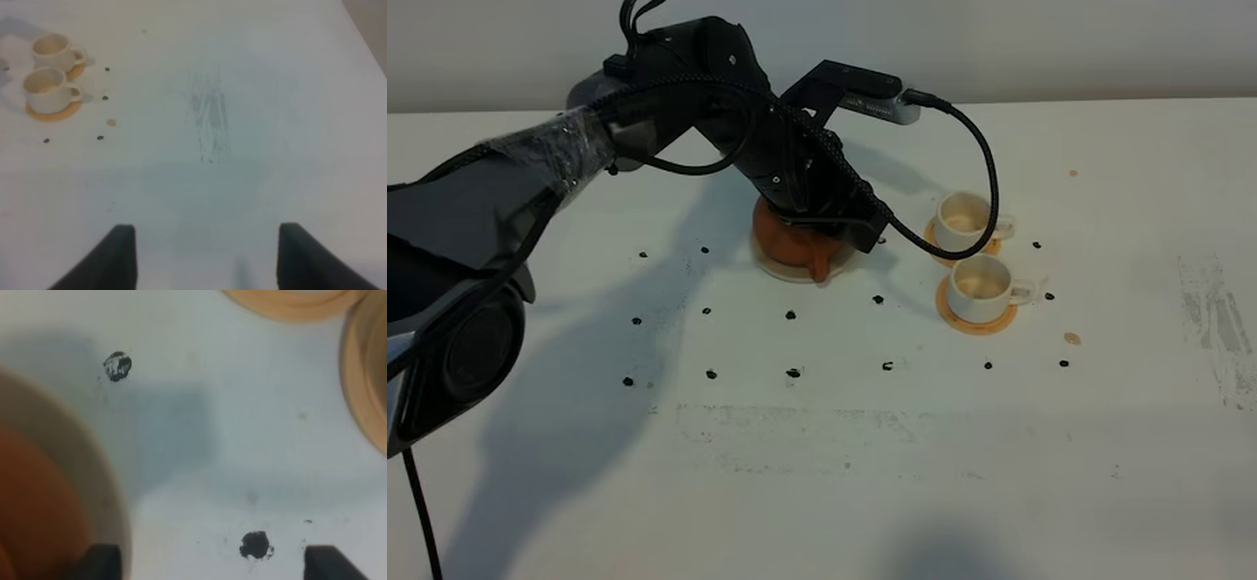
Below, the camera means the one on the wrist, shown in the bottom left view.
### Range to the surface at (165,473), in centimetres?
18.4

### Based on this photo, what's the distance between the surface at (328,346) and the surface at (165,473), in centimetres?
6.9

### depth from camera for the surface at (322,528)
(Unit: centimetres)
19.8

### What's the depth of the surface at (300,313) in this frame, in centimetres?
19.4

